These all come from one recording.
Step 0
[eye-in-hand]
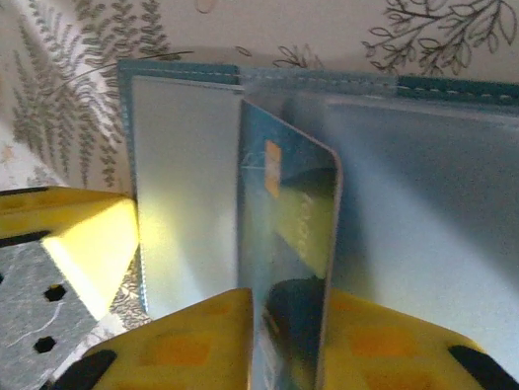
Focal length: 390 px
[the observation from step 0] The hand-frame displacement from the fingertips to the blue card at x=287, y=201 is 0.2 centimeters to the right, 2.7 centimeters up and 0.4 centimeters forward.
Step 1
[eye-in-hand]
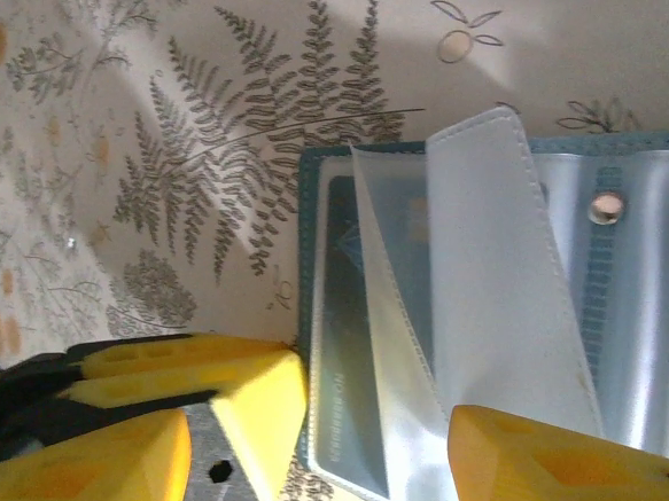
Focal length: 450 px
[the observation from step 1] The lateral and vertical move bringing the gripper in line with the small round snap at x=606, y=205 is 5.5 centimeters to the right and 4.5 centimeters up.
